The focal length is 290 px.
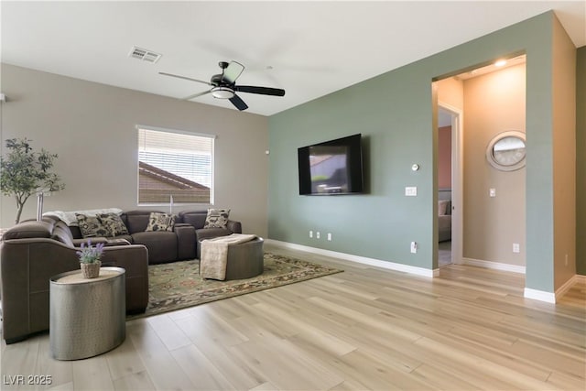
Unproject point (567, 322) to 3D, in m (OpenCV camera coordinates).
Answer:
(2.33, 1.08, 2.48)

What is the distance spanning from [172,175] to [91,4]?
3.36m

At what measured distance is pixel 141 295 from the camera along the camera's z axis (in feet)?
8.57

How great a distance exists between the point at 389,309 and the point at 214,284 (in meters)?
2.05

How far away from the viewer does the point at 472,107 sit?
189 inches

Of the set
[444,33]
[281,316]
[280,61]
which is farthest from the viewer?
[280,61]

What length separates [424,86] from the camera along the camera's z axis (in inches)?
161

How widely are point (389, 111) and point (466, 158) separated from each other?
1.59 m

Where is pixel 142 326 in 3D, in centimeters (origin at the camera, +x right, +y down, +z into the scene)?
(-123, 107, 239)

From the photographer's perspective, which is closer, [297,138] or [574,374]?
[574,374]

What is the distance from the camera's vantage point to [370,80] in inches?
190

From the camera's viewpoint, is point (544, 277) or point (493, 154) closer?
point (544, 277)

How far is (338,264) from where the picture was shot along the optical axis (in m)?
4.77

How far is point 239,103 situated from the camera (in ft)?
14.1

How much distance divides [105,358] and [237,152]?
5219 millimetres

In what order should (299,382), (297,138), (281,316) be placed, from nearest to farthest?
(299,382), (281,316), (297,138)

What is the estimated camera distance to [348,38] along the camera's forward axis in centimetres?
355

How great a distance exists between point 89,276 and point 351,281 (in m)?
2.82

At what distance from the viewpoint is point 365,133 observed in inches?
192

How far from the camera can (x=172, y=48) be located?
381cm

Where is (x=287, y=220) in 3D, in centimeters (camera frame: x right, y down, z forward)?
(-11, 56, 655)

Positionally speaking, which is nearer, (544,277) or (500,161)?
(544,277)

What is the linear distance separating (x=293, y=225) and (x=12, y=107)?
16.7ft
